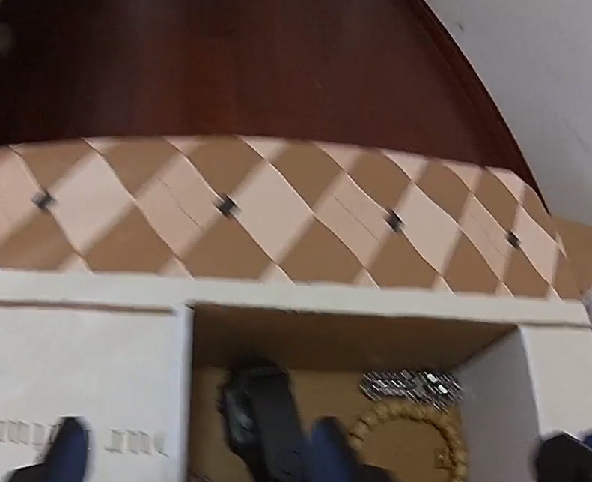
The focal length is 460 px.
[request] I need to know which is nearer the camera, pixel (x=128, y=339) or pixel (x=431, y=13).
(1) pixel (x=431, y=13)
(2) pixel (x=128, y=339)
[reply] (2)
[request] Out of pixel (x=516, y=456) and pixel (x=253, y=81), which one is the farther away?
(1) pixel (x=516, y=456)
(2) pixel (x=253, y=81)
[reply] (2)
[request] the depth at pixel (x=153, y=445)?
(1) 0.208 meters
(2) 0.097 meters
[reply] (1)
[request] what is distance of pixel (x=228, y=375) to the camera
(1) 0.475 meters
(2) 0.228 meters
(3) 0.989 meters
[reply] (2)
